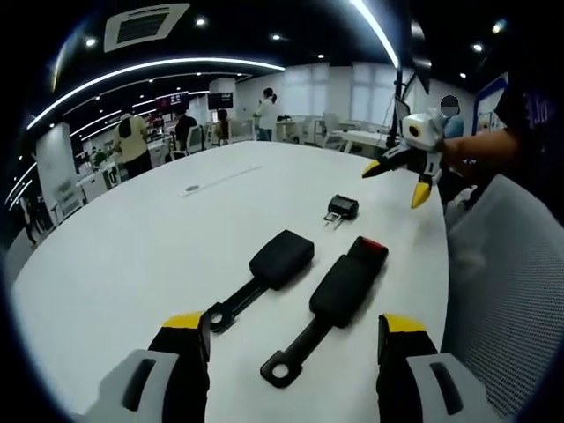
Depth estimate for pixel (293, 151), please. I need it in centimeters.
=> 78.7cm.
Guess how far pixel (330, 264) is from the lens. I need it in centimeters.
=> 24.4cm.
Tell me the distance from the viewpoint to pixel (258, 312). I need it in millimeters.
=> 185mm.
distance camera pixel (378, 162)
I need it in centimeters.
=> 30.9cm.
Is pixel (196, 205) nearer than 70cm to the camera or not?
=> Yes.
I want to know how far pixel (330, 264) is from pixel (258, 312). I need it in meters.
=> 0.113m.
